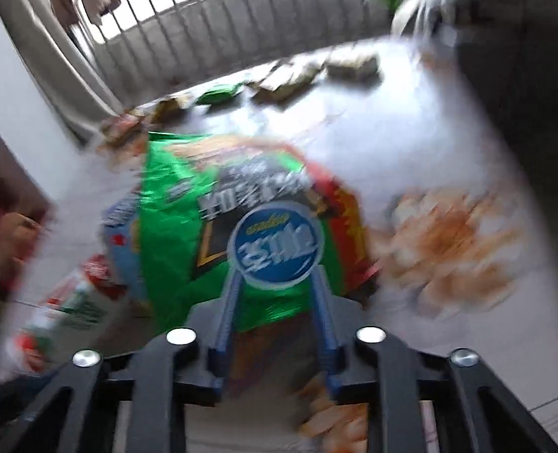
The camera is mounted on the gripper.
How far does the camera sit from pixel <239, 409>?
Approx. 0.175 m.
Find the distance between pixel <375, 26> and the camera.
Approx. 1.660 m.
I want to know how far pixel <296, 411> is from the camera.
Approx. 0.166 m.
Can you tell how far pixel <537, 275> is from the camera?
Approx. 0.162 m.
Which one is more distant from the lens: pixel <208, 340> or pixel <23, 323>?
Pixel <23, 323>.
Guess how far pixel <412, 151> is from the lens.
Approx. 0.277 m.
